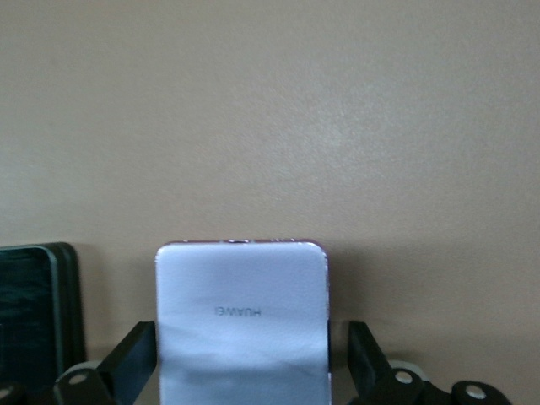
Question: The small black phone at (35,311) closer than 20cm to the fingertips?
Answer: Yes.

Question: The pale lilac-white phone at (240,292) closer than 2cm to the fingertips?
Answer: No.

